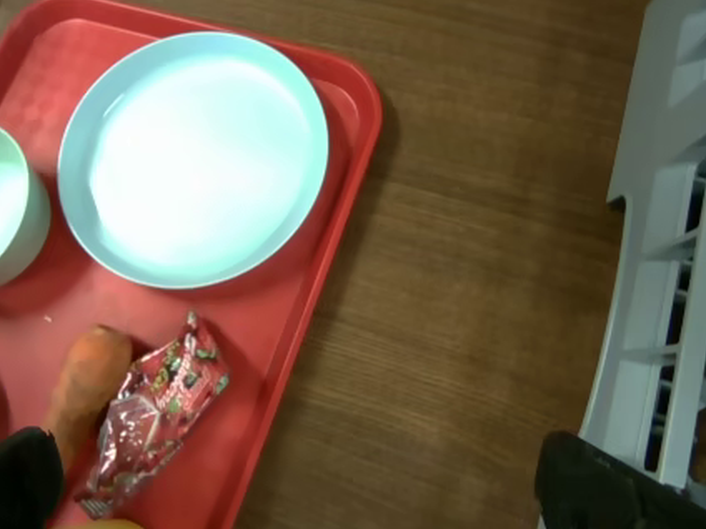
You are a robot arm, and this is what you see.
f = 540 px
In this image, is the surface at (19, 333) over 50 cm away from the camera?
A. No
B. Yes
A
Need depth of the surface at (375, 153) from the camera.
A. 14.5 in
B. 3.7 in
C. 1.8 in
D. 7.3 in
A
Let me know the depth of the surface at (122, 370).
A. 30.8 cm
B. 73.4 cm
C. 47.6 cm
A
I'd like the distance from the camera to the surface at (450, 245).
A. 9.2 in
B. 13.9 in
B
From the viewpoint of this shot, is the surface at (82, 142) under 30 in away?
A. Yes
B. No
A
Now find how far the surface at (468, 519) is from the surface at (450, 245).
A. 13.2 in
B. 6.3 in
B
